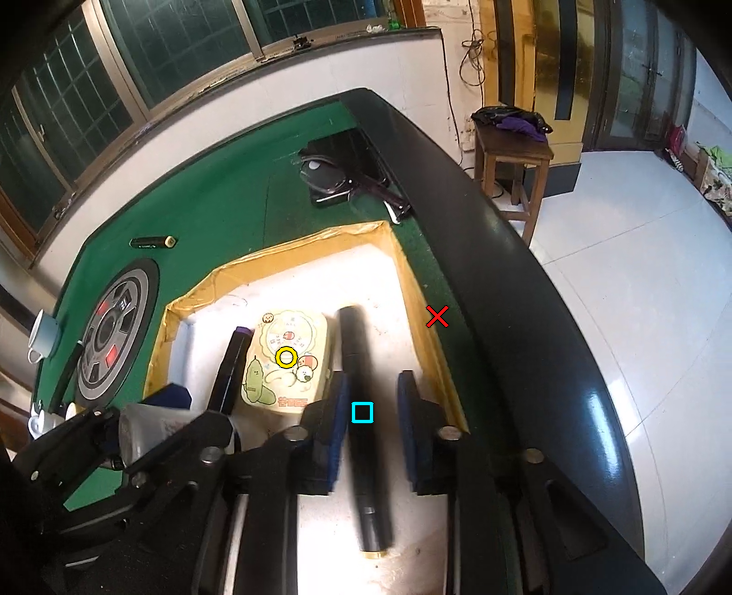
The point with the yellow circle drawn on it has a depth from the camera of 0.16 metres.
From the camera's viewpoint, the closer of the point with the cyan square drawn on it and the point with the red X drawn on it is the point with the cyan square drawn on it.
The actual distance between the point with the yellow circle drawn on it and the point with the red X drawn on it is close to 0.10 metres.
